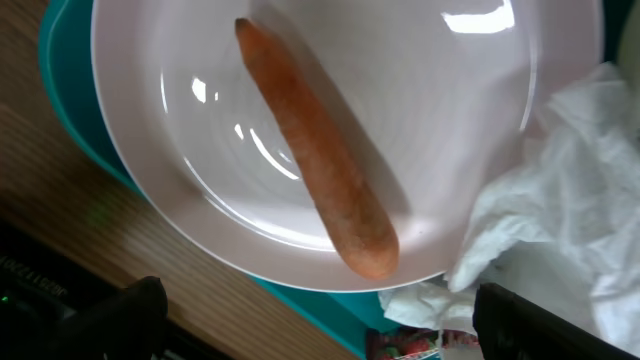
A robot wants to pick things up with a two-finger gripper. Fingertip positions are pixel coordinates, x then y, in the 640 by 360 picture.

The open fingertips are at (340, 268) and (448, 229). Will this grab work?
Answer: No

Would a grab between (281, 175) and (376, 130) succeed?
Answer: Yes

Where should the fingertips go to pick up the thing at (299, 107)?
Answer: [[286, 173], [375, 137]]

